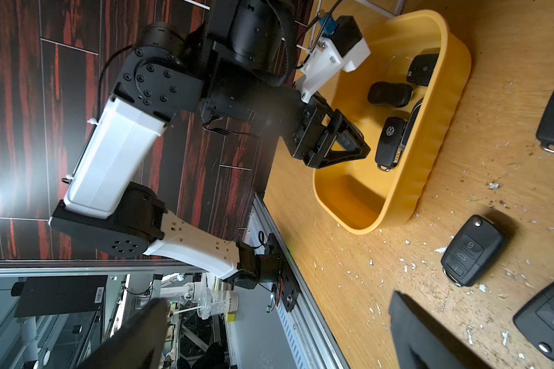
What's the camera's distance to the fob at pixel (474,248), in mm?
218 millimeters
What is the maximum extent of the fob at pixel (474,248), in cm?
6.5 centimeters
